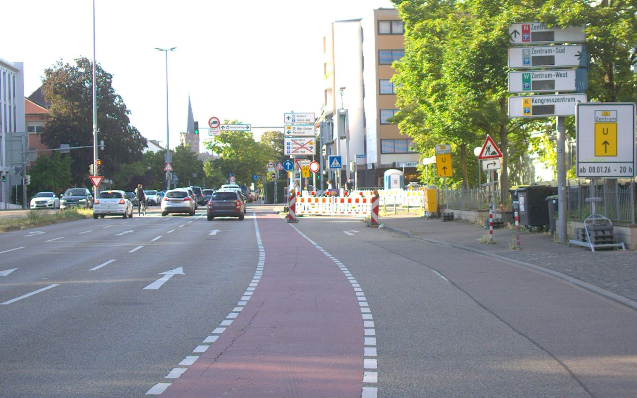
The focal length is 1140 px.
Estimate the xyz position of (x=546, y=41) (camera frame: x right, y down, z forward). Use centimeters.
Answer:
(538, -355, 2652)

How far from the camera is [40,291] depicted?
652 inches

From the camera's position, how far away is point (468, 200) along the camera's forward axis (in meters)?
45.2

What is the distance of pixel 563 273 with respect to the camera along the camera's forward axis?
1905 centimetres

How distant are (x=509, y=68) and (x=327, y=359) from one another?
18362mm

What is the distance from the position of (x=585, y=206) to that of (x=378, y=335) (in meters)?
17.3

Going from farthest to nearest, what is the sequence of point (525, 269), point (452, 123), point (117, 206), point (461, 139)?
point (117, 206), point (461, 139), point (452, 123), point (525, 269)

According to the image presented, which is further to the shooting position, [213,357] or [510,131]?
[510,131]

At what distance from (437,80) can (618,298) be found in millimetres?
26040

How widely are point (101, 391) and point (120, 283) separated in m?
9.48

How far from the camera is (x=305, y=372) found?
9.40m

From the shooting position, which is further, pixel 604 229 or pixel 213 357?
pixel 604 229

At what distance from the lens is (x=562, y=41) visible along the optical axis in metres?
26.5

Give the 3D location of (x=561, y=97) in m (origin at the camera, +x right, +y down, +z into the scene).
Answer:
(5.70, -2.25, 26.43)

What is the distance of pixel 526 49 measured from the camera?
87.2ft

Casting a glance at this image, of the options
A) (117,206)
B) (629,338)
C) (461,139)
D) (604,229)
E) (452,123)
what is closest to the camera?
(629,338)

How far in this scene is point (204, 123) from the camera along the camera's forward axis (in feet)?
230

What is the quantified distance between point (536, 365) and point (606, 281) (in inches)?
314

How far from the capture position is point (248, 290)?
16.6m

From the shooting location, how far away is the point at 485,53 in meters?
27.4

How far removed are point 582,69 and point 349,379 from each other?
2460 centimetres

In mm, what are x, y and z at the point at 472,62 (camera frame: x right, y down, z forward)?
(3779, -3191, 27477)
